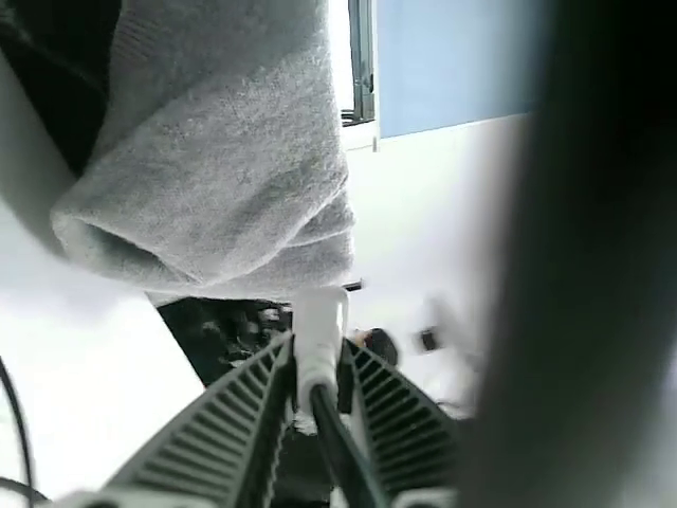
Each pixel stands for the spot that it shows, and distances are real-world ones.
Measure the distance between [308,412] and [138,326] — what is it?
38.7 centimetres

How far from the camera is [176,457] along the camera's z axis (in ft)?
0.276

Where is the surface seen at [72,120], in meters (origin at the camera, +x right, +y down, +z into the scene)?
(-0.190, -0.095, 0.353)

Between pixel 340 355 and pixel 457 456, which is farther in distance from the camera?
pixel 340 355

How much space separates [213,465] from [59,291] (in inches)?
11.72

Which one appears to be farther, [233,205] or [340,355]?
[233,205]

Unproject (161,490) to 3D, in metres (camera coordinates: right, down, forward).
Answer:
(-0.027, 0.038, 0.077)

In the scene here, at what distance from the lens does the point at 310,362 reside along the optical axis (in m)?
0.116

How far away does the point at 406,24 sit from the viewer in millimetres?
641

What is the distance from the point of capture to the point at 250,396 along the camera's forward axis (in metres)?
0.102

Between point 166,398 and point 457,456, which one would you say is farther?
point 166,398

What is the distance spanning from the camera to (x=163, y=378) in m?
0.486

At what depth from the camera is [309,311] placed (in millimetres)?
125

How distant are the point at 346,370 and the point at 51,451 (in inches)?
9.84

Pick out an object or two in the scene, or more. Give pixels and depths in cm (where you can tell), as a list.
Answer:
- grey sleeve (213, 159)
- white plug (319, 323): 12.3 cm

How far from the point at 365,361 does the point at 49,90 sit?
1.091 feet

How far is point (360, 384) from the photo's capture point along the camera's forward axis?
10.8 cm

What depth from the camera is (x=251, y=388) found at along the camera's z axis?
0.339 feet
